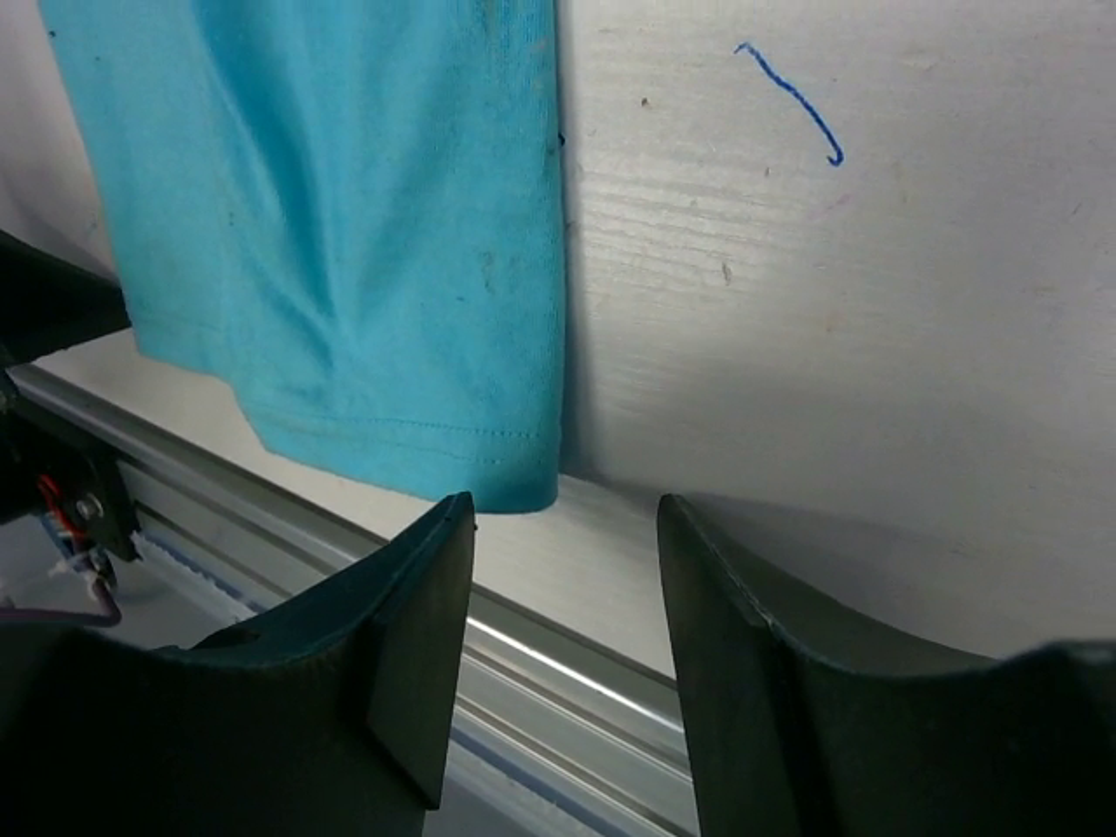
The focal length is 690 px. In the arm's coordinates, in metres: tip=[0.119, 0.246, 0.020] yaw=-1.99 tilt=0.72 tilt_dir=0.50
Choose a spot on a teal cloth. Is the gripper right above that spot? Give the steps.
Teal cloth: at (326, 173)
Spot straight below the gripper: (602, 483)
Gap right in the picture ≈ -0.066 m
Gap up in the picture ≈ 0.066 m
Picture right, in the arm's axes = (cos(yaw), sin(yaw)) = (cos(-1.99), sin(-1.99)) = (-0.407, -0.913)
Picture up, in the arm's axes = (-sin(yaw), cos(yaw)) = (0.913, -0.407)
Move = gap right × picture right + gap up × picture up = -0.066 × (-0.407, -0.913) + 0.066 × (0.913, -0.407) = (0.087, 0.033) m
New position = tip + move = (0.119, 0.246) + (0.087, 0.033) = (0.206, 0.279) m
Distance to move = √(0.087² + 0.033²) = 0.093 m
Lined up (within 0.02 m)? 0.093 ≥ 0.02, so no
